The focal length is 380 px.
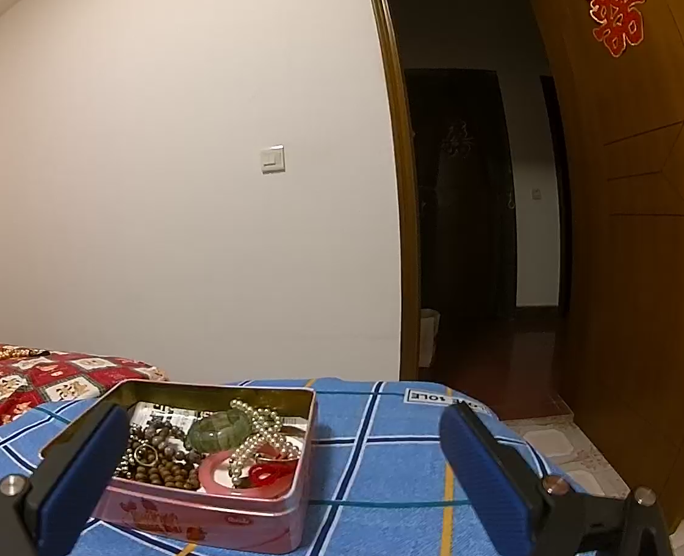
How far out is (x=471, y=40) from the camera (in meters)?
2.578

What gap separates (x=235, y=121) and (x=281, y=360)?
3.121ft

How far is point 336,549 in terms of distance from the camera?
0.614 ft

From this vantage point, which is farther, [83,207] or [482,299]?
[482,299]

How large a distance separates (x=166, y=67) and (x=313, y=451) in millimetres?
1614

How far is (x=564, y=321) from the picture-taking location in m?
2.806

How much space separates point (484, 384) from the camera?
6.080 ft

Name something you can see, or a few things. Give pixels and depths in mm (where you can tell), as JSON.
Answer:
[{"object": "red paper emblem", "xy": [615, 8]}, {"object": "cloth", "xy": [384, 523], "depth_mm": 208}, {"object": "pink ring", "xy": [219, 472]}, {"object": "door", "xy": [646, 188]}, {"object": "pale green bangle", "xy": [219, 429]}]

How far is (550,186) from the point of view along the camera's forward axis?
2709 millimetres

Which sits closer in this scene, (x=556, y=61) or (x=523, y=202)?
(x=556, y=61)

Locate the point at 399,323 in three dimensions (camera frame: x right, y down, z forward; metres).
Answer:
(0.215, 0.164, 1.373)

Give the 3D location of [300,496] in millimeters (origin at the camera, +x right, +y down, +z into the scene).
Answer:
(-21, 133, 200)

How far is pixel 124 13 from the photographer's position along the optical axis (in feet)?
4.098

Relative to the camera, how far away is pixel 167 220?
1382 mm

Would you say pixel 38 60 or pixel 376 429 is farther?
pixel 38 60

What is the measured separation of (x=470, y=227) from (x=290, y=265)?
6.271 ft

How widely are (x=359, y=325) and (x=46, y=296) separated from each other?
1590 mm

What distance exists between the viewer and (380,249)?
4.387ft
